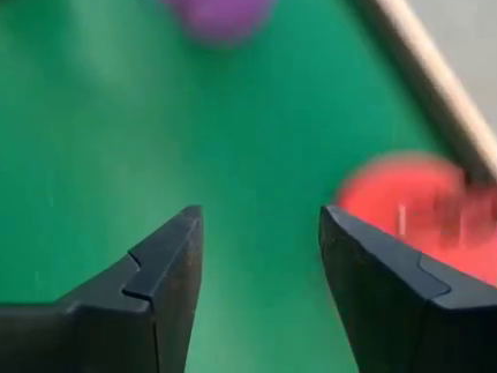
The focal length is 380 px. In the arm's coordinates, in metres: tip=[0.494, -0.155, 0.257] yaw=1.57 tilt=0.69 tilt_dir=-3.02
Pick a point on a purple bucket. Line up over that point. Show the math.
Purple bucket: pixel (220, 8)
Going straight down, the gripper lands at: (274, 269)
Gap right in the image ≈ -0.038 m
Gap up in the image ≈ 0.200 m
Image right, in the arm's axes = (cos(yaw), sin(yaw)) = (cos(1.57), sin(1.57)) = (0.001, 1.000)
Image up, in the arm's axes = (-sin(yaw), cos(yaw)) = (-1.000, 0.001)
Move = gap right * image right + gap up * image up = -0.038 * (0.001, 1.000) + 0.200 * (-1.000, 0.001) = (-0.200, -0.038) m
Target = tip + move = (0.494, -0.155) + (-0.200, -0.038) = (0.294, -0.193) m
Distance to move = sqrt((-0.200)^2 + (-0.038)^2) = 0.204 m
Lined up to begin with (within 0.02 m)? 0.204 >= 0.02, so no
